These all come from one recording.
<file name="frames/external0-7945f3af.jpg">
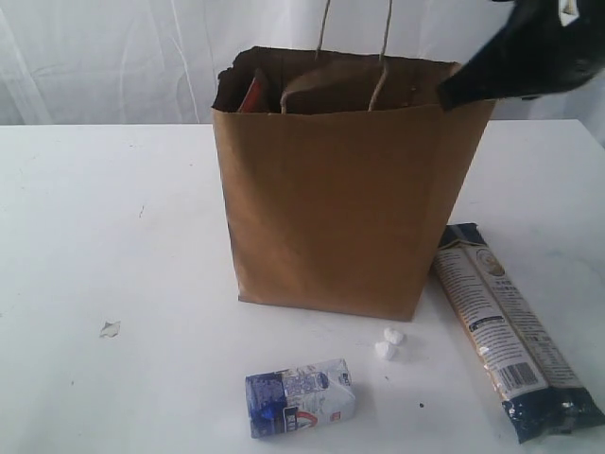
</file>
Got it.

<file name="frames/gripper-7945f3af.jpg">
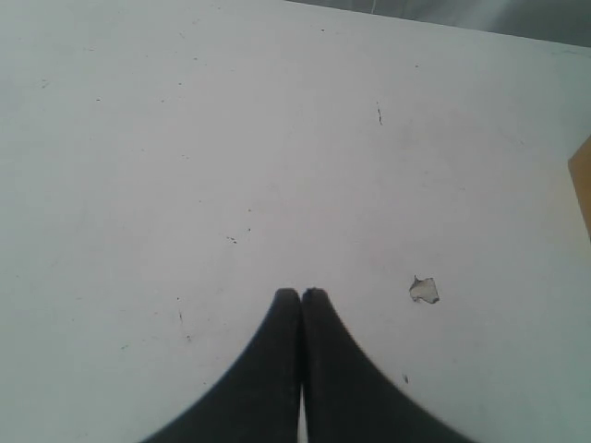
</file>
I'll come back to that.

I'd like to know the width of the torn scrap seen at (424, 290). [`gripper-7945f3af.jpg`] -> It's about 19mm across.
